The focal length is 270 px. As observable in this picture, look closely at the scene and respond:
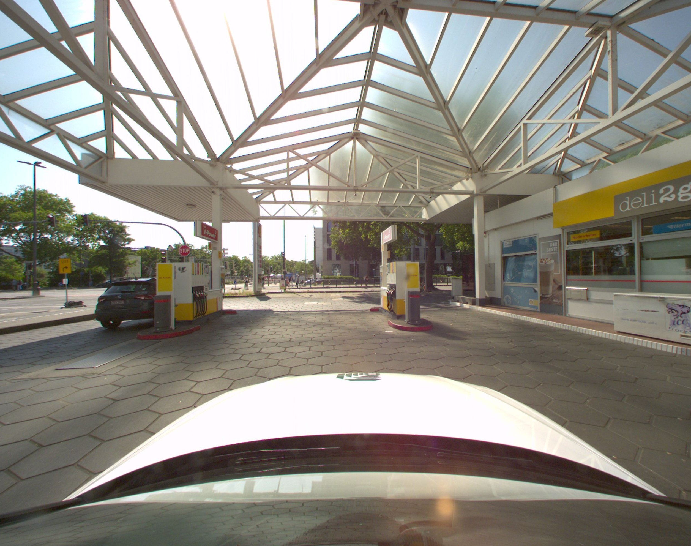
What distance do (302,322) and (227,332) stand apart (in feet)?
7.43

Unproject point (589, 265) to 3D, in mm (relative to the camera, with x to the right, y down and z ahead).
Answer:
(8158, -229, 8635)

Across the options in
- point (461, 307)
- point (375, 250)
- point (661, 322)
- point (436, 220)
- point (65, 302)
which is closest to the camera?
point (661, 322)

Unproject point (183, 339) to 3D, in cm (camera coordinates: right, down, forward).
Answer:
(-393, 160, 664)

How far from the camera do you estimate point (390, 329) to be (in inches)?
292

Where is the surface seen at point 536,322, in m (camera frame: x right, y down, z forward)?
(5.80, 1.48, 7.89)

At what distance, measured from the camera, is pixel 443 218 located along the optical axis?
16.2 metres

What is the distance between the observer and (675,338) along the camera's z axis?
5.01 metres

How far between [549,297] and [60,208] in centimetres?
8325

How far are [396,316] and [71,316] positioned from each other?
45.5 feet

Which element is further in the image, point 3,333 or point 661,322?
point 3,333

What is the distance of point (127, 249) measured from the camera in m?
59.5

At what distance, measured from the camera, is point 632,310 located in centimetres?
573

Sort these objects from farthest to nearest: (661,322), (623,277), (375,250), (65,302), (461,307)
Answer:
(375,250), (65,302), (461,307), (623,277), (661,322)

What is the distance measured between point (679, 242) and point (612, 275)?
150 centimetres

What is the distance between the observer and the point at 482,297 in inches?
450

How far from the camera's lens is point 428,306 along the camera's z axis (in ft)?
41.7

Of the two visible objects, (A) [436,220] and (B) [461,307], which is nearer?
(B) [461,307]

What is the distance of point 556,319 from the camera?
25.5 feet

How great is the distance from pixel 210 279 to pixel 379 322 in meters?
6.18

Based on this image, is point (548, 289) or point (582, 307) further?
point (548, 289)

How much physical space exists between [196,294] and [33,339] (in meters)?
4.07

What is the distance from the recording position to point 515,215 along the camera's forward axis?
403 inches
